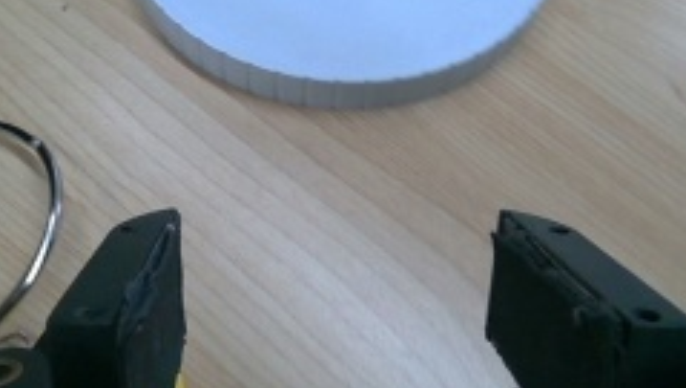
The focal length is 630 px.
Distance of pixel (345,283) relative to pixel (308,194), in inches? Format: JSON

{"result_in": 1.3}

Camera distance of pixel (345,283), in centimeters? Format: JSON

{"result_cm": 19.4}

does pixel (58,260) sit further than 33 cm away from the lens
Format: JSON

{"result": false}

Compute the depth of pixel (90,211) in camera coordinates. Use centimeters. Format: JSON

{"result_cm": 19.6}

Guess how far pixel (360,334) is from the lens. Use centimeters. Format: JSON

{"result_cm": 18.7}

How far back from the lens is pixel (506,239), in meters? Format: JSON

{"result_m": 0.097}

